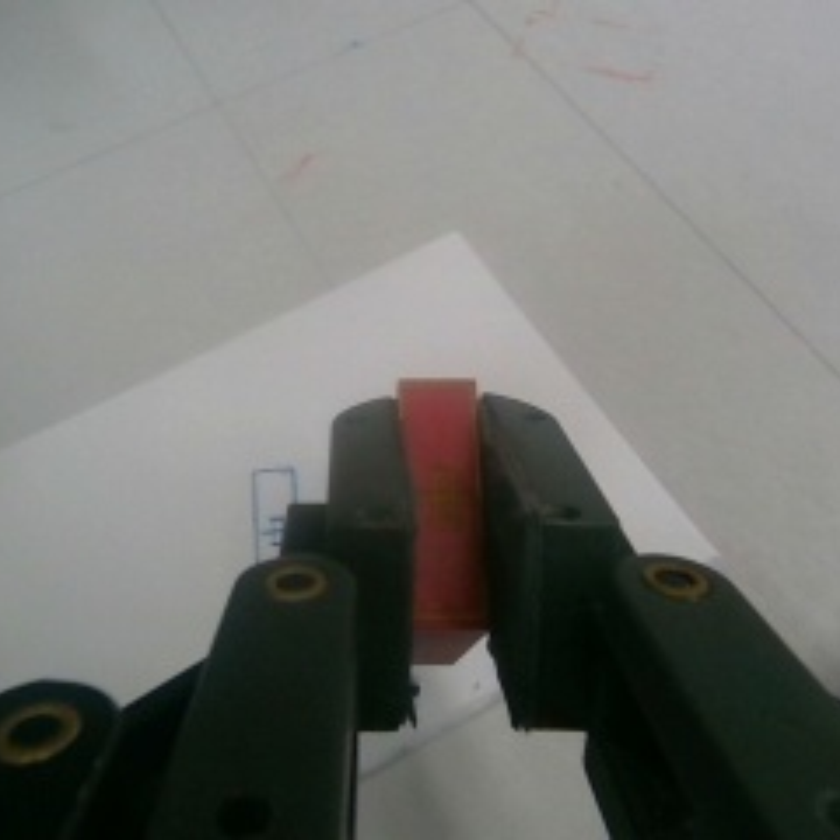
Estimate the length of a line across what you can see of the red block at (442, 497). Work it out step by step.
Physical size ≈ 4.1 cm
Endpoints: (436, 378), (452, 658)
Size in pixels = √((452 - 436)² + (658 - 378)²) = 280 px
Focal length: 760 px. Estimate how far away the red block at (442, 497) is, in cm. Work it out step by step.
Distance = focal length × physical size / size in pixels = 760 × 4.1 / 280 = 11.1 cm
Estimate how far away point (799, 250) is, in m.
0.19
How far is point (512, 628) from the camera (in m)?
0.08
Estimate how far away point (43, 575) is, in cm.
17.1
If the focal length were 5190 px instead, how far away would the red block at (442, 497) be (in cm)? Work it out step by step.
Distance = focal length × physical size / size in pixels = 5190 × 4.1 / 280 = 76.0 cm
